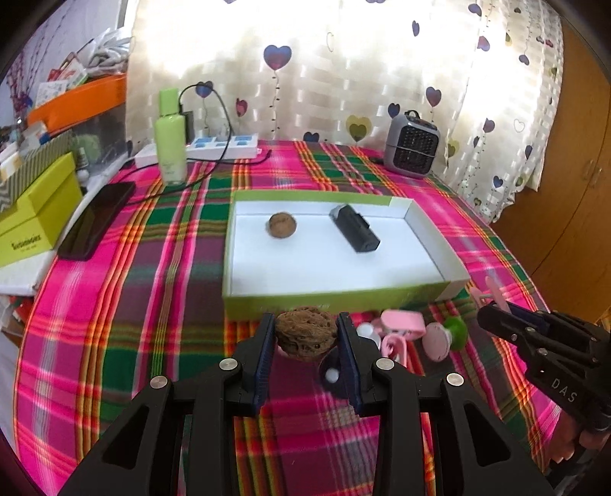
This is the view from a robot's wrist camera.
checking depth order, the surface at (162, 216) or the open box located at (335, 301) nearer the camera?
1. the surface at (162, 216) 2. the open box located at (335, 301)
2.
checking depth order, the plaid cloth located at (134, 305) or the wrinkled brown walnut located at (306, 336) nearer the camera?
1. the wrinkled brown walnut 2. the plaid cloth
1.
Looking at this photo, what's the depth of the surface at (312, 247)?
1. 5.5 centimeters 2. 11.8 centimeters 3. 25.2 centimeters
3.
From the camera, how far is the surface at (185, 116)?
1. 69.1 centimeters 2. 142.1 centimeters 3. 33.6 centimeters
3.
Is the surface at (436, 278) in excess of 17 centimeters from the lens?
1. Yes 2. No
1.
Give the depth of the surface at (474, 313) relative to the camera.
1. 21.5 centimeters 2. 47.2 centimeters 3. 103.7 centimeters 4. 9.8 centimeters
1.
